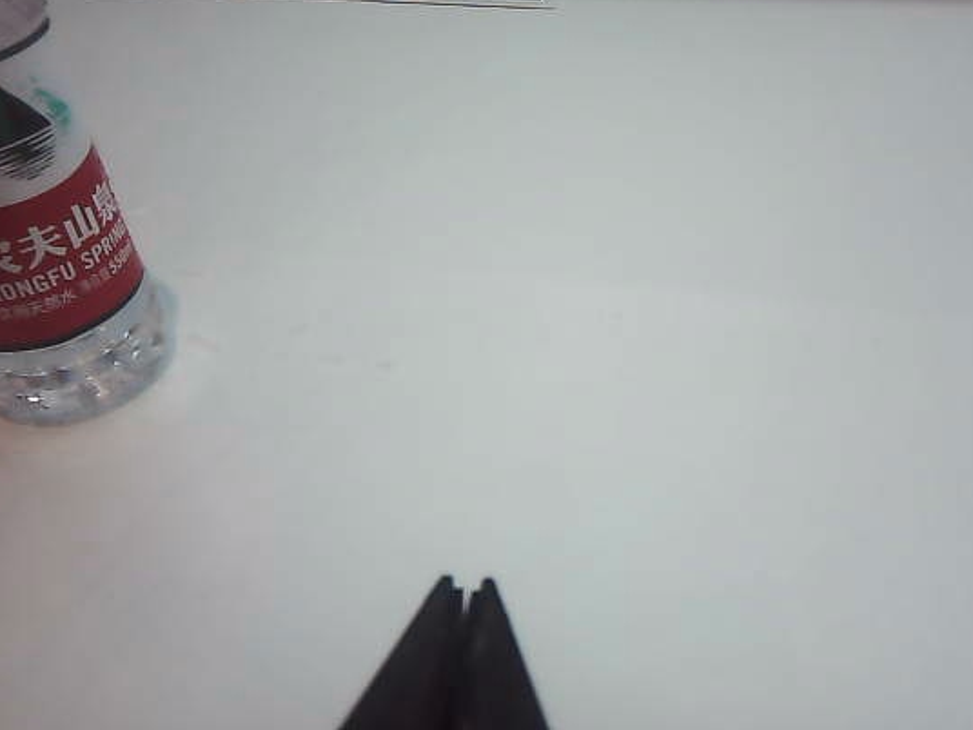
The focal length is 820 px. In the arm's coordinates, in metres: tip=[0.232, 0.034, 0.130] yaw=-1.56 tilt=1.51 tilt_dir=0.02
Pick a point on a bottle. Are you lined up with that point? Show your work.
Bottle: pixel (39, 242)
Spot straight below the gripper: below the picture
Error right in the picture ≈ -0.151 m
Error up in the picture ≈ 0.157 m
Picture right, in the arm's axes = (cos(yaw), sin(yaw)) = (cos(-1.56), sin(-1.56)) = (0.011, -1.000)
Picture up, in the arm's axes = (-sin(yaw), cos(yaw)) = (1.000, 0.011)
Move = error right × picture right + error up × picture up = -0.151 × (0.011, -1.000) + 0.157 × (1.000, 0.011) = (0.155, 0.153) m
New position = tip + move = (0.232, 0.034) + (0.155, 0.153) = (0.387, 0.187) m
Distance to move = √(0.155² + 0.153²) = 0.218 m
Lined up (within 0.02 m)? 0.218 ≥ 0.02, so no
